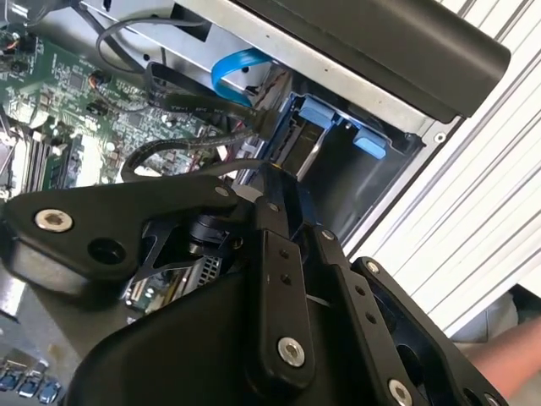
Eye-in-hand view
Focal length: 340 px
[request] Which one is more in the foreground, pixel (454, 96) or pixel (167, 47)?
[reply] pixel (454, 96)
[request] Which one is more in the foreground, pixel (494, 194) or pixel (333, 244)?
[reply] pixel (333, 244)
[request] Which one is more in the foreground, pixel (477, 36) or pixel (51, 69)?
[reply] pixel (477, 36)
